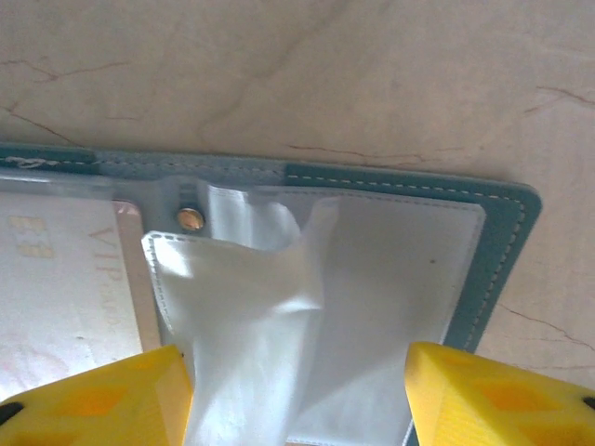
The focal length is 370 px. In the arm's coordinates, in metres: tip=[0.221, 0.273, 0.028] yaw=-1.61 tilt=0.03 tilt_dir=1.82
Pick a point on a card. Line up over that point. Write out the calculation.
Card: at (56, 279)
Going straight down, the gripper lands at: (299, 344)
Gap right in the picture ~ -0.063 m
Gap up in the picture ~ 0.020 m
Picture right, in the arm's axes = (cos(yaw), sin(yaw)) = (cos(-1.61), sin(-1.61)) = (-0.039, -0.999)
Picture up, in the arm's axes = (-sin(yaw), cos(yaw)) = (0.999, -0.039)
Move = gap right * picture right + gap up * picture up = -0.063 * (-0.039, -0.999) + 0.020 * (0.999, -0.039) = (0.022, 0.062) m
Goal = tip + move = (0.221, 0.273) + (0.022, 0.062) = (0.243, 0.335) m
Distance to move = sqrt(0.022**2 + 0.062**2) = 0.066 m
Lined up already (within 0.02 m)? 0.066 >= 0.02, so no
